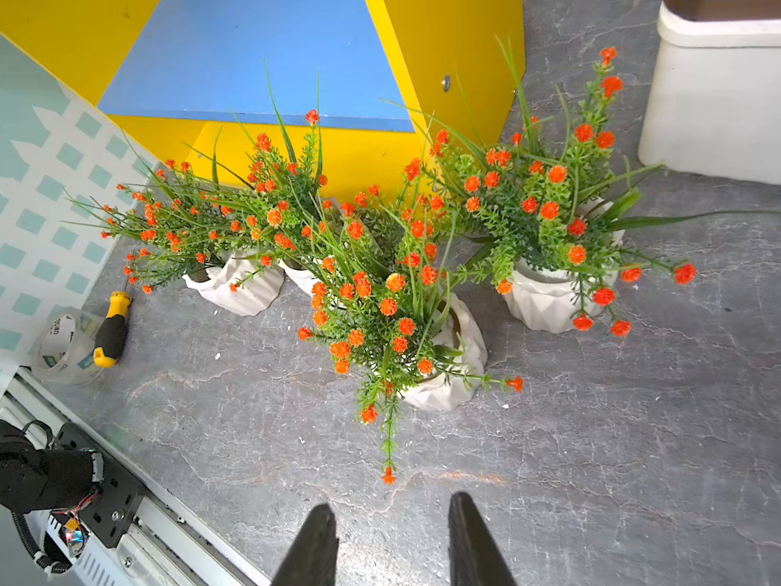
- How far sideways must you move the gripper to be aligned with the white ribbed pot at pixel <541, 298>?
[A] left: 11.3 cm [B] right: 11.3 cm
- B
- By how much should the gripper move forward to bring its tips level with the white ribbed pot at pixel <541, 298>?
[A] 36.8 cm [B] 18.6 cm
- B
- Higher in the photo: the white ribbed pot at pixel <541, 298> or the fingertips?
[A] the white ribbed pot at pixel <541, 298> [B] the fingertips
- A
